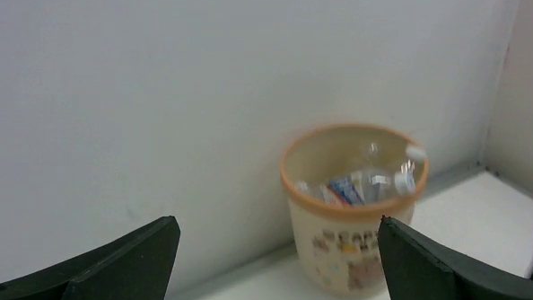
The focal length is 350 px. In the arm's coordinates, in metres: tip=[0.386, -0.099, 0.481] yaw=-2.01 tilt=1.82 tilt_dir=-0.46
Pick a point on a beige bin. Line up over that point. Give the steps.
Beige bin: pixel (336, 236)
Going straight down, the gripper lands: below the image
Error right in the image ≈ 0.051 m
Error up in the image ≈ 0.295 m
Image right, in the arm's axes = (cos(yaw), sin(yaw)) = (cos(-2.01), sin(-2.01)) = (-0.425, -0.905)
Image up, in the arm's axes = (-sin(yaw), cos(yaw)) = (0.905, -0.425)
Move = error right · image right + error up · image up = 0.051 · (-0.425, -0.905) + 0.295 · (0.905, -0.425) = (0.245, -0.172) m
New position = tip + move = (0.386, -0.099) + (0.245, -0.172) = (0.631, -0.271) m
Distance to move = √(0.245² + (-0.172)²) = 0.299 m
Lined up before the move (within 0.02 m)? 0.299 ≥ 0.02, so no
